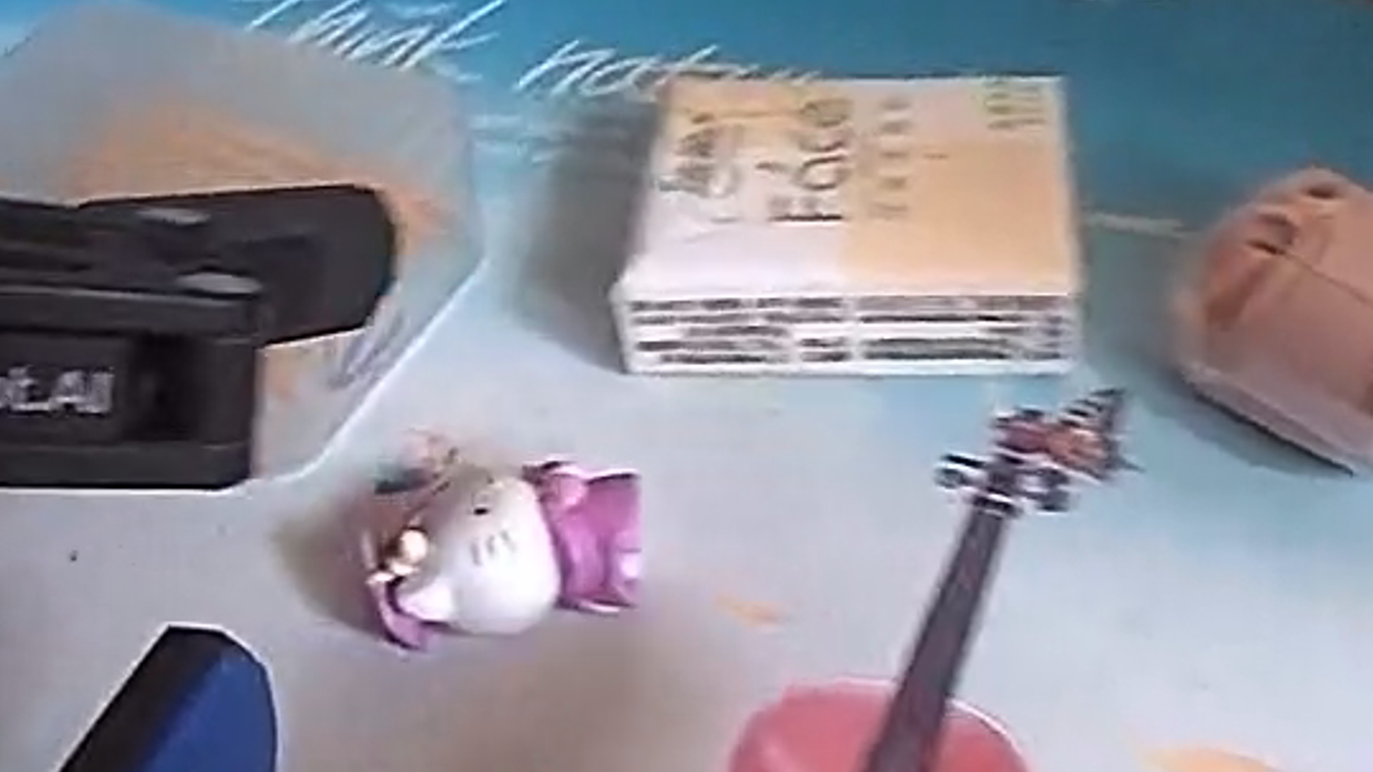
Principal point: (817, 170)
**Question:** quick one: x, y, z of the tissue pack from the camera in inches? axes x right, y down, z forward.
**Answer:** (0.1, 0.1, 8.5)

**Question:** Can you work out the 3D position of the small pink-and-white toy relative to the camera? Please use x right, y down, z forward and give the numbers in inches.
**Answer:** (-1.6, 1.6, 7.1)

